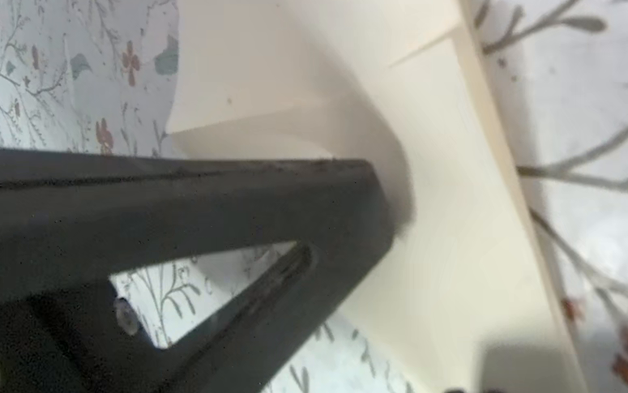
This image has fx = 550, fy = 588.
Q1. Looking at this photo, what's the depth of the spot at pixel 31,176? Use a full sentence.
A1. The distance between the lens and the spot at pixel 31,176 is 0.110 m.

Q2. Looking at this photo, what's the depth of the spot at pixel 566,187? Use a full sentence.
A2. The distance between the lens and the spot at pixel 566,187 is 0.077 m.

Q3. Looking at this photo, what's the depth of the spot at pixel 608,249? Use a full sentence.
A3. The distance between the lens and the spot at pixel 608,249 is 0.073 m.

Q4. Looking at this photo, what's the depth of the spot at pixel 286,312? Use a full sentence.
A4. The distance between the lens and the spot at pixel 286,312 is 0.106 m.

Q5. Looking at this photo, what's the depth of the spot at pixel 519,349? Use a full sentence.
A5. The distance between the lens and the spot at pixel 519,349 is 0.090 m.

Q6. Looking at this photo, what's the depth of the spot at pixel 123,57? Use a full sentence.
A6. The distance between the lens and the spot at pixel 123,57 is 0.222 m.

